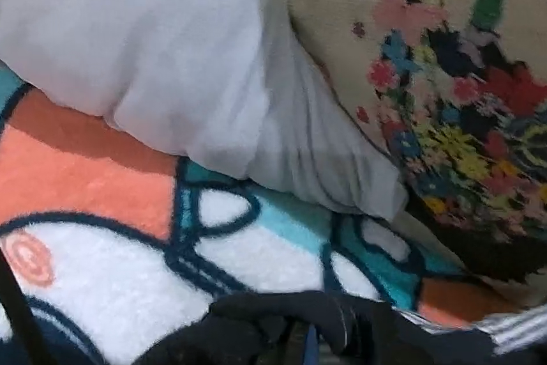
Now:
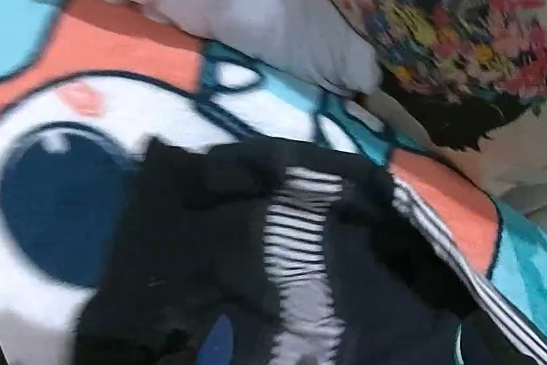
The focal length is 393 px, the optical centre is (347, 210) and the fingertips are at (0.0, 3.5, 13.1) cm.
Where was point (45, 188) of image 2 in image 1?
out of view
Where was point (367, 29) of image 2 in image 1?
[390, 148]
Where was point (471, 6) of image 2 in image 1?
[540, 132]
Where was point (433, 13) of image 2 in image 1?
[485, 140]
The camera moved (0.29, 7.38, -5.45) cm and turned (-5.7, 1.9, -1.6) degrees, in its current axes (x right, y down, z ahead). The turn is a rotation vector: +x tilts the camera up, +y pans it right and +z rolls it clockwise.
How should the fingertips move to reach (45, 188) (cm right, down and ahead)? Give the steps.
Same point in image 1: out of view, so can't triangulate
Depth by eye ≈ 16.1 cm
Right of the camera ≈ -15.8 cm
Down from the camera ≈ -1.1 cm
Offset = (right, down, depth) − fingertips = (-15.8, -1.1, 16.1) − (0.0, 3.5, 13.1) = (-15.8, -4.6, 3.0) cm
Would the fingertips close on that exact spot? no
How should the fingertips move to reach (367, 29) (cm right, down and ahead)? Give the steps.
Same point in image 1: (390, 148)
Lens distortion: too large to triangulate
Depth by eye ≈ 24.9 cm
Right of the camera ≈ 1.4 cm
Down from the camera ≈ -12.3 cm
Offset = (right, down, depth) − fingertips = (1.4, -12.3, 24.9) − (0.0, 3.5, 13.1) = (1.4, -15.8, 11.8) cm
Would the fingertips close on that exact spot? no
